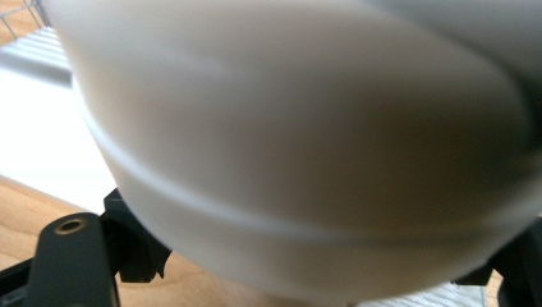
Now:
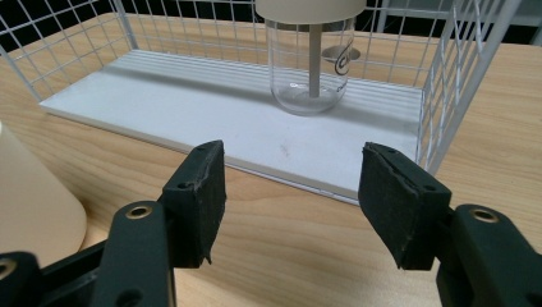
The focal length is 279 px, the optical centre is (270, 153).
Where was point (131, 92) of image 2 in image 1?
[24, 102]
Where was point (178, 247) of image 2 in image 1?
on the gripper
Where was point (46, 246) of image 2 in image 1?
out of view
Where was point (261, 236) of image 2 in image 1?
out of view
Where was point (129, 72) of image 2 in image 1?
[30, 64]
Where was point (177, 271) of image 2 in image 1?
out of view
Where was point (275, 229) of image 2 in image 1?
out of view
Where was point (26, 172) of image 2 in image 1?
out of view
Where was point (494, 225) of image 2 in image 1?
on the gripper
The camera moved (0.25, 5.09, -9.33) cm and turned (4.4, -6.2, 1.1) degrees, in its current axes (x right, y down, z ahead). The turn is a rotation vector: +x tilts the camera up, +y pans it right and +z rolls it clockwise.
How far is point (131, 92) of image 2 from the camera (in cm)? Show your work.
Same point in image 1: (24, 102)
Lens distortion: small
Without the rotation = (24, 102) rotated by (-4.4, 6.2, -1.1) degrees = (75, 131)
Disparity in x = 75 - 131 = -56 px
Pixels from centre = 75 - 270 = -195 px
Depth = (focal length * move right - pixels from centre * move ahead) / disparity = (279 * 0.25 - (-195) * (-9.33)) / (-56) = (69.75 - 1819.35) / (-56) = -1749.6 / (-56) = 31.2 cm
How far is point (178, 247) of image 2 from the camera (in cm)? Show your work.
Same point in image 1: it moves with the camera, so can't triangulate
Estimated depth ~ 7.6 cm
